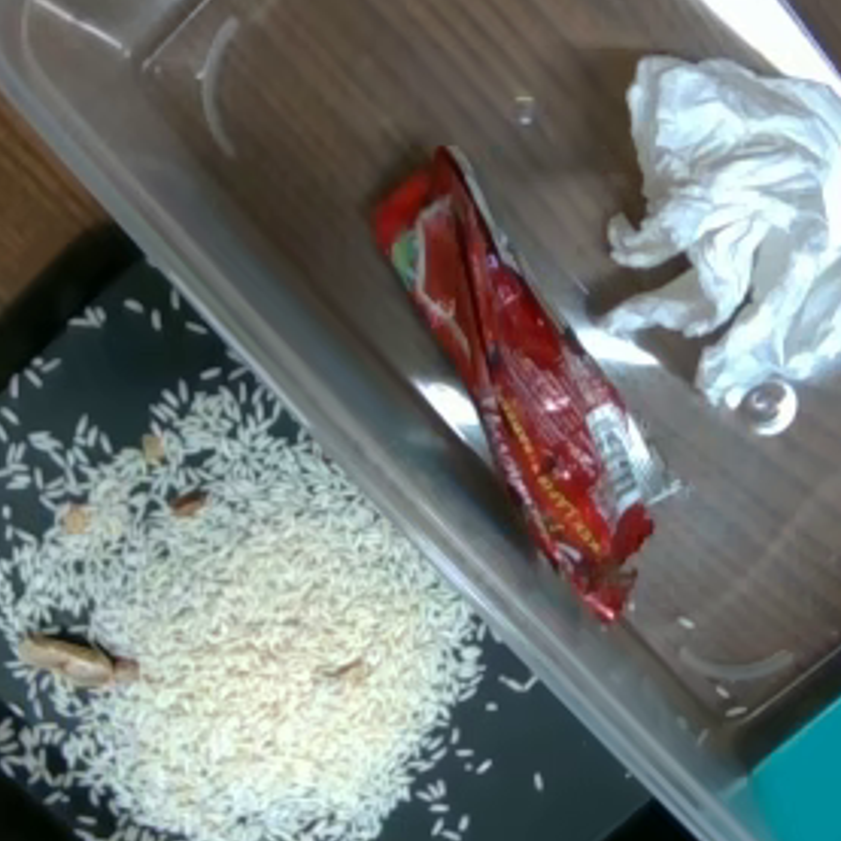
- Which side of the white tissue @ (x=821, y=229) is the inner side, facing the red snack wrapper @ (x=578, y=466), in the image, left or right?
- left
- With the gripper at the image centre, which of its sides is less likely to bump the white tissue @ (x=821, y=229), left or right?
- left
